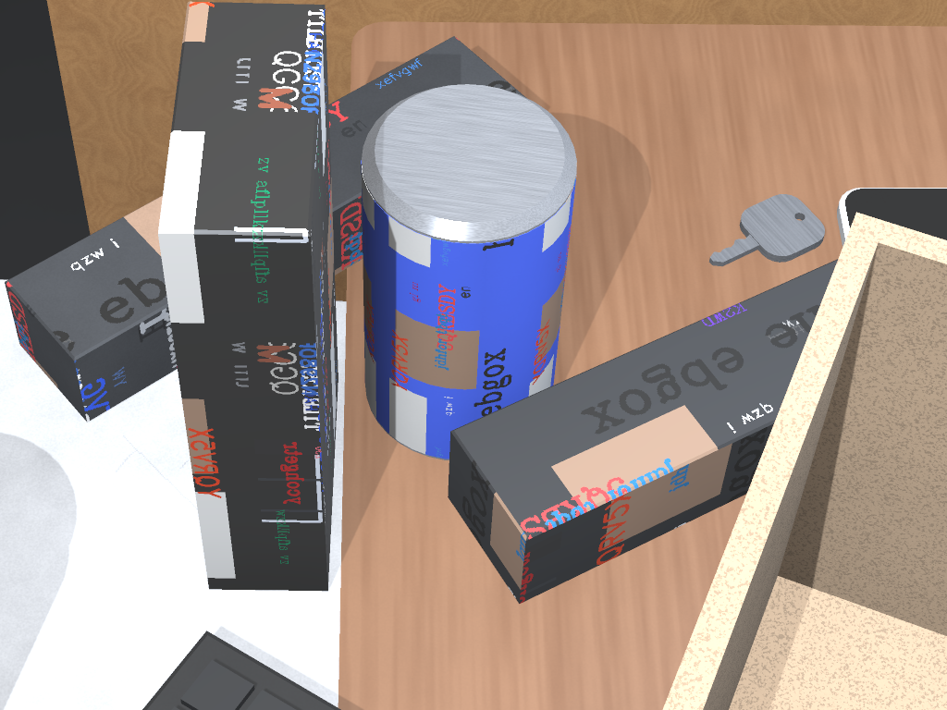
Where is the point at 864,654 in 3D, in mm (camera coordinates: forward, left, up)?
(622, -126, -96)

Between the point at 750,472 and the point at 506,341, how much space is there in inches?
3.96

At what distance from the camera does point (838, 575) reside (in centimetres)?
62.5

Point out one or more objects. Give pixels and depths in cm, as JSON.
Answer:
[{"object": "can", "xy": [461, 258], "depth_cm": 57.8}]

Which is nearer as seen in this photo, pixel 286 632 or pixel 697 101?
pixel 286 632

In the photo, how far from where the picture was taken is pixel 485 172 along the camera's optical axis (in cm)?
58.3

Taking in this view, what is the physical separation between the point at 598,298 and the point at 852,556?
15.0 centimetres

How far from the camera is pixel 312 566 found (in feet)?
2.034

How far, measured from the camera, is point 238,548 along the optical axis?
0.612 metres

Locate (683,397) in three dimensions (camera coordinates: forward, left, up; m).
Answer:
(0.636, -0.069, -0.014)

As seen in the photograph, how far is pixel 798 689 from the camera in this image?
61.3 cm

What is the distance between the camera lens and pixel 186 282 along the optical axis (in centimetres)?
50.8

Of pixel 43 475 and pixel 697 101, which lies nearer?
pixel 43 475

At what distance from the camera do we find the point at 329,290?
0.606 metres

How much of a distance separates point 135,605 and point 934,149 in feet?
1.189

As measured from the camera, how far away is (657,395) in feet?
2.088

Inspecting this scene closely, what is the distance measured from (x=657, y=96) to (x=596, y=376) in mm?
181

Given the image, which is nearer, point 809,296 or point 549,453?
point 549,453
